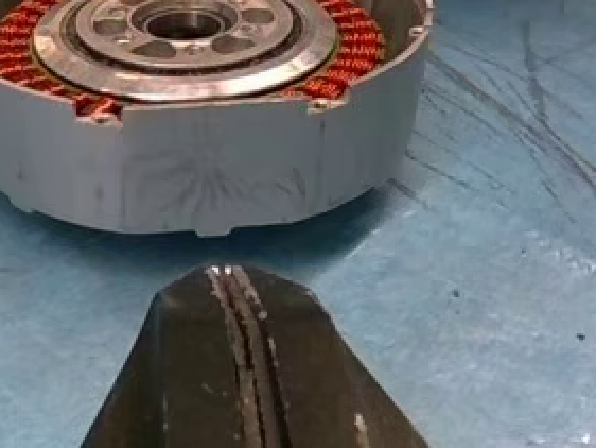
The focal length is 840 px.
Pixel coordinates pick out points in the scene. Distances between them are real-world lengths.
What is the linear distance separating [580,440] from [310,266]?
1.98 inches

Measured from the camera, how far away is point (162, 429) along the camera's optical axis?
0.068 m

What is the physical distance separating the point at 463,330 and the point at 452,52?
0.343ft

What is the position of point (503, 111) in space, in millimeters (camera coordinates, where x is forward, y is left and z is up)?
(198, -46, 25)

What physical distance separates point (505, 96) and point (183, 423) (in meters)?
0.155

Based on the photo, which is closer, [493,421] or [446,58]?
[493,421]

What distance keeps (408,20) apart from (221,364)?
4.42 inches

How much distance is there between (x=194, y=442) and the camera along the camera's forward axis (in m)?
0.067

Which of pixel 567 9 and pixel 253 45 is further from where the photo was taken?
pixel 567 9

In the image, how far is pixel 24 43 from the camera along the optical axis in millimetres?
158

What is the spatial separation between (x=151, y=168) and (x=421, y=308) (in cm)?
4.9

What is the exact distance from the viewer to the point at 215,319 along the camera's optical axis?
8.3 centimetres

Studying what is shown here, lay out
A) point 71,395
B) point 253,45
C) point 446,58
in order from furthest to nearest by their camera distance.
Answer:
point 446,58
point 253,45
point 71,395

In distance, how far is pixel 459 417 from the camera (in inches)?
4.86

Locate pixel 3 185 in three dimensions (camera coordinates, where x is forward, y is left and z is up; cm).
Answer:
(14.3, 5.2, 0.7)

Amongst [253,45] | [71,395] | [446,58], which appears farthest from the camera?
[446,58]

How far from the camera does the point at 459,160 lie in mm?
180

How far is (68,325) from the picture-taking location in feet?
0.436

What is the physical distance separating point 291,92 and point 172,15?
0.127ft

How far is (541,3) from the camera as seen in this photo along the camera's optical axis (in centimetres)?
24.8

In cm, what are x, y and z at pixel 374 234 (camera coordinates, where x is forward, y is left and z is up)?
(15.8, -1.3, -0.2)

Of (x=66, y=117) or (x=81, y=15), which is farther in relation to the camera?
(x=81, y=15)

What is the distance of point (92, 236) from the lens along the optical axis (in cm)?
15.2
